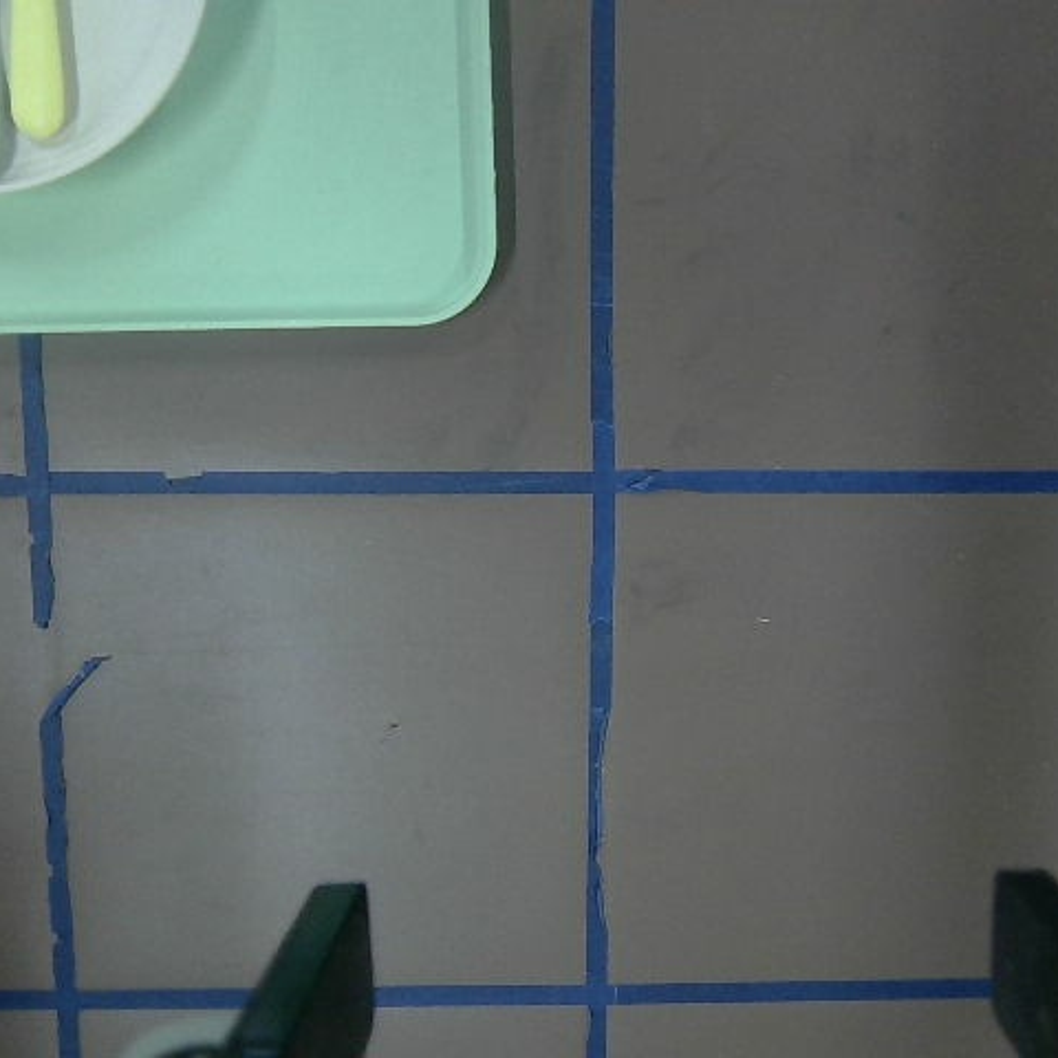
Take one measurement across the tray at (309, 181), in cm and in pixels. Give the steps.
Real size ~ 10.7 cm
Edge pixels: (188, 63), (194, 327)
Size in pixels = sqrt((194 - 188)**2 + (327 - 63)**2) = 264 px
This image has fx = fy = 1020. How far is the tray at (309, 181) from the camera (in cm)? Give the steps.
Depth = focal length * real size / size in pixels = 1020 * 10.7 / 264 = 41.3 cm
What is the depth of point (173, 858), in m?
0.464
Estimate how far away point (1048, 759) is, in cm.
47.3
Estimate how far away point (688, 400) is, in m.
0.446
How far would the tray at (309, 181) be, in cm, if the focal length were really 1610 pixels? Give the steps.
Depth = focal length * real size / size in pixels = 1610 * 10.7 / 264 = 65.3 cm
